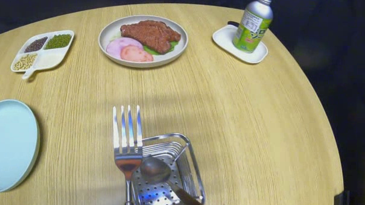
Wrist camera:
Prompt: What's the distance between the green bottle @ column 252, row 23 and the light blue plate @ column 2, row 145? Say it as you would aloud.
Response: sixty-one centimetres

Prompt: Now find how far the point at column 16, row 121 is from the point at column 284, row 157. Say it as you would aloud.
Response: fifty-four centimetres

Prompt: How far is the point at column 16, row 121 from where the picture was taken? Say it as you would aloud.
Response: twenty-nine centimetres

Prompt: How far is the light blue plate @ column 2, row 145 from where the picture was taken? Say it as you would aloud.
Response: twenty-five centimetres

Prompt: From where this photo was taken, how far away is the green bottle @ column 252, row 23? Say it as you would aloud.
Response: forty centimetres

Prompt: Calculate the distance from the point at column 121, row 100 to the point at column 50, row 45. Say it as you would aloud.
Response: twenty-nine centimetres

Prompt: For this image, determine the depth of the point at column 50, row 45. Say it as you would aloud.
Response: forty-two centimetres

Prompt: What's the camera's distance to the point at column 284, row 157? Say it as you would aloud.
Response: thirty-four centimetres

